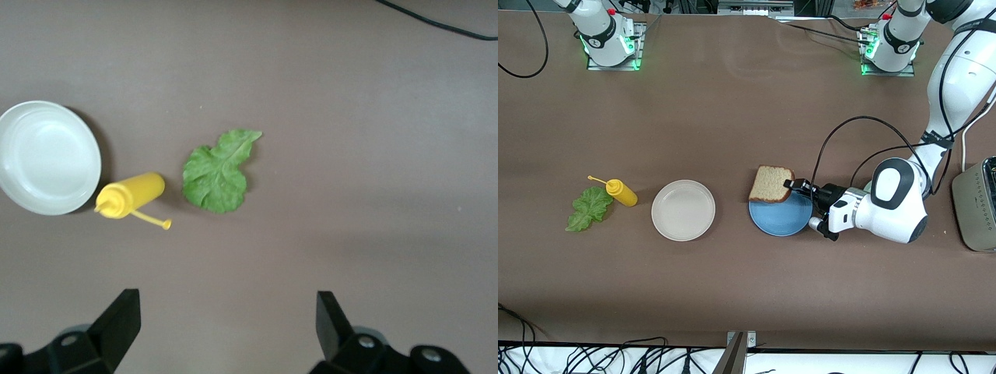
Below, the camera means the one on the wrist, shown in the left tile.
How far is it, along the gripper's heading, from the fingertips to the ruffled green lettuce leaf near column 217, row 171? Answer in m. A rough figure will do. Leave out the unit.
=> 0.37
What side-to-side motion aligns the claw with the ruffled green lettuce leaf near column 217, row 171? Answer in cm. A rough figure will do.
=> left: 4
